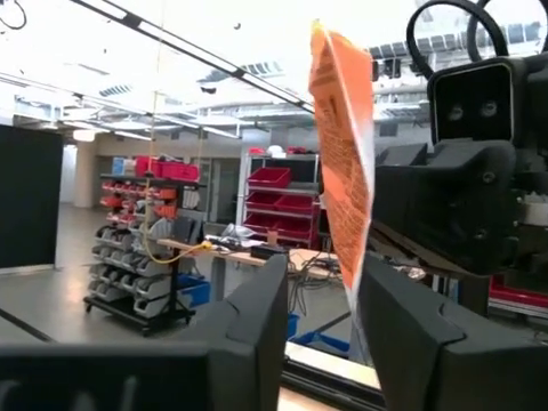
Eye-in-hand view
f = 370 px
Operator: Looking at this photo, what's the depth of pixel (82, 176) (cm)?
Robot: Estimated at 500.1 cm.
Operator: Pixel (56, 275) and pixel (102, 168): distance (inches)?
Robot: I get 62.5 in.
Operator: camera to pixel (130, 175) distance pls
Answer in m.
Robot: Its depth is about 3.019 m.
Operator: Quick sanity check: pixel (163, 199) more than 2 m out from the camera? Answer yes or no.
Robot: Yes.
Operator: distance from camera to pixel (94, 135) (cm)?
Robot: 509.2 cm from the camera.
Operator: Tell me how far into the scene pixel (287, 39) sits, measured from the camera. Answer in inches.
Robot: Its depth is about 158.5 in.
